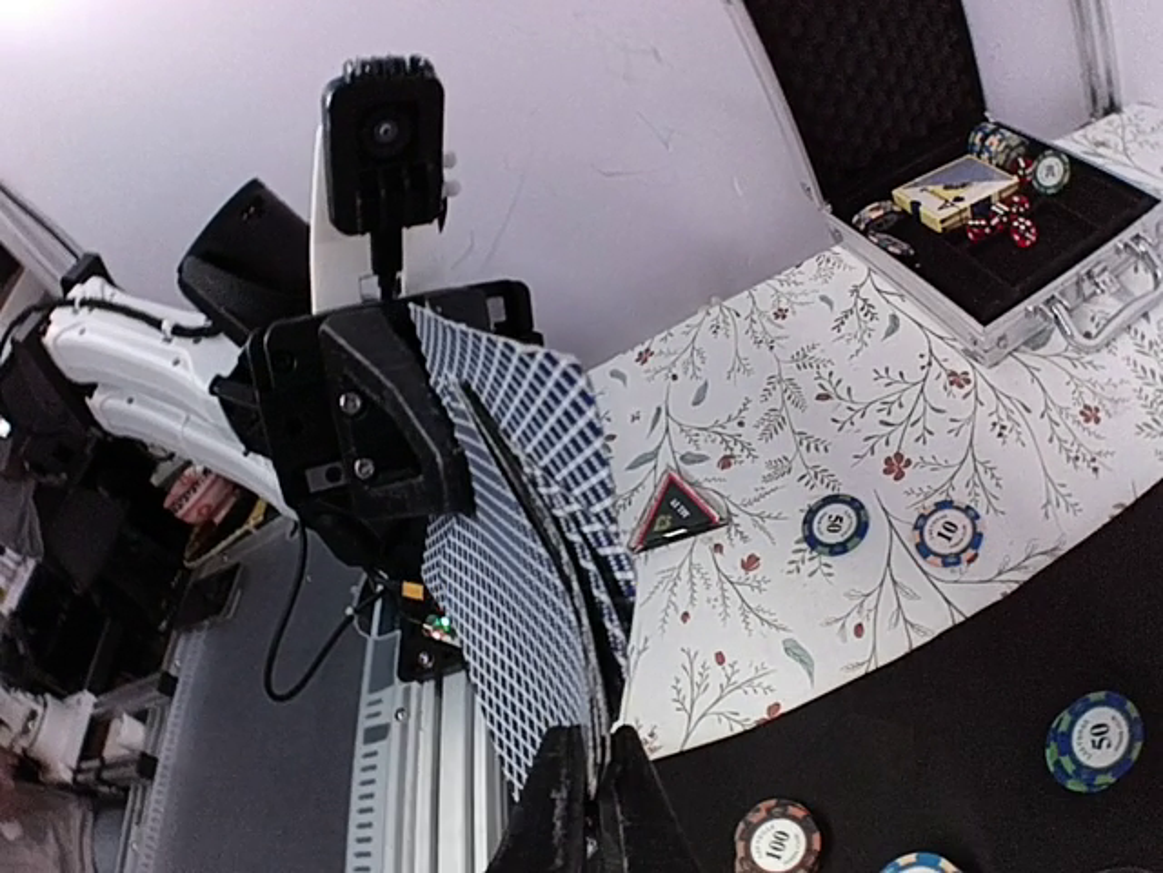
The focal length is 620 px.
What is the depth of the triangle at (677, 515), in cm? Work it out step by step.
Real size ≈ 5.1 cm
Opposite edges: (643, 550), (698, 495)
Size in pixels = sqrt((698 - 643)^2 + (550 - 495)^2) = 78 px
Distance from the camera = focal length * real size / size in pixels = 620 * 5.1 / 78 = 40.5 cm
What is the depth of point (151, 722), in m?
0.594
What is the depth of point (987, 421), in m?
0.314
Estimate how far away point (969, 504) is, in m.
0.288
